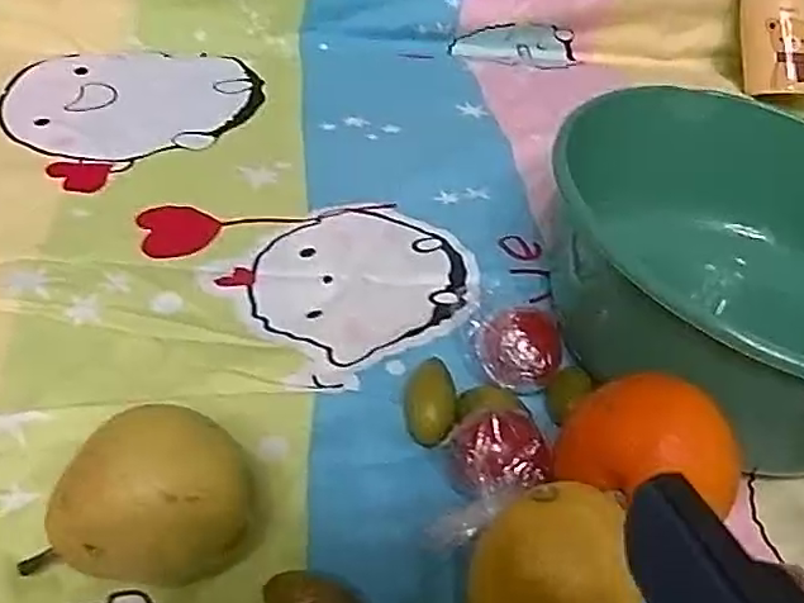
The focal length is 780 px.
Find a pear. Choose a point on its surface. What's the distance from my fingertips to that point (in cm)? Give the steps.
Where the fingertips would meet: at (309, 460), depth ≈ 13.1 cm
Pear: at (150, 512), depth ≈ 20.2 cm
Ahead = object depth − fingertip depth = 20.2 − 13.1 = 7.1 cm
Right of the fingertips ≈ -4.4 cm
Down from the fingertips ≈ 3.5 cm
Straight-line distance = √(ahead² + right² + down²) = √(7.1² + (-4.4)² + 3.5²) = 9.1 cm
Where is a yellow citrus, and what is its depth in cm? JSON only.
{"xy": [547, 577], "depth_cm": 18.9}
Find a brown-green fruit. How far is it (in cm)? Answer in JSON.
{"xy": [314, 601], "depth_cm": 21.6}
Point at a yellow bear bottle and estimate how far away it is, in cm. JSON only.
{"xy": [780, 18], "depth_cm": 50.9}
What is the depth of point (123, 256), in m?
0.352
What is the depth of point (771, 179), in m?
0.365
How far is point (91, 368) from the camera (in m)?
0.297
